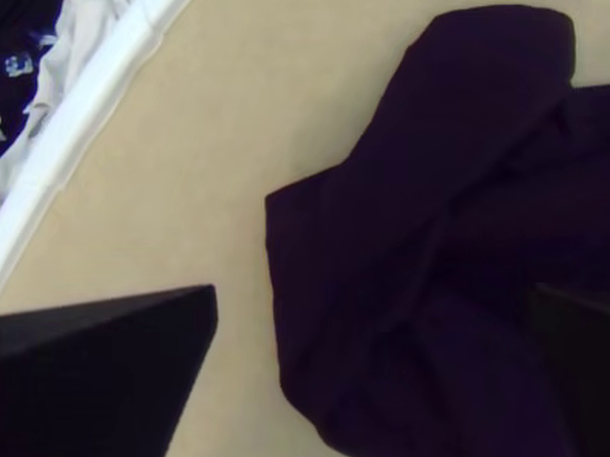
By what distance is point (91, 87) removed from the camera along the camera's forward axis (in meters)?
0.258

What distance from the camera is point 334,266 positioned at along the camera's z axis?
8.72 inches

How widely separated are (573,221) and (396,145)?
0.285 feet

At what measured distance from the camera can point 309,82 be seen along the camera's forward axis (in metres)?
0.265

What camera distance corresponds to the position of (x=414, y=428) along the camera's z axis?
0.231 meters

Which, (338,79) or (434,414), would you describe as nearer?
(434,414)

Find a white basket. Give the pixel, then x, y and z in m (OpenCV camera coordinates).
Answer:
[130,47], at (-0.093, -0.091, 0.255)

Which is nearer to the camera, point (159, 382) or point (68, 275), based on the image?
point (159, 382)

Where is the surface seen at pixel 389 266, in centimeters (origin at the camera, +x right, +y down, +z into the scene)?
(3.4, 1.6, 21.6)

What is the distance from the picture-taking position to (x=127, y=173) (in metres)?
0.276

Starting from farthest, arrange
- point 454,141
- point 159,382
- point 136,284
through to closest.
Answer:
point 136,284, point 454,141, point 159,382

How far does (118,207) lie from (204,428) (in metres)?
0.132

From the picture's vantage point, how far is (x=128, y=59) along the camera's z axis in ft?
0.844

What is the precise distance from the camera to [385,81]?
0.860 ft

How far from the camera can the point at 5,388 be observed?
5.2cm

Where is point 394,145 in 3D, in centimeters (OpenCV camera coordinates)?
(3.8, -3.5, 22.2)

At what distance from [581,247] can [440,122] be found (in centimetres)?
9.0

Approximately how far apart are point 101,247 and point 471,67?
214mm
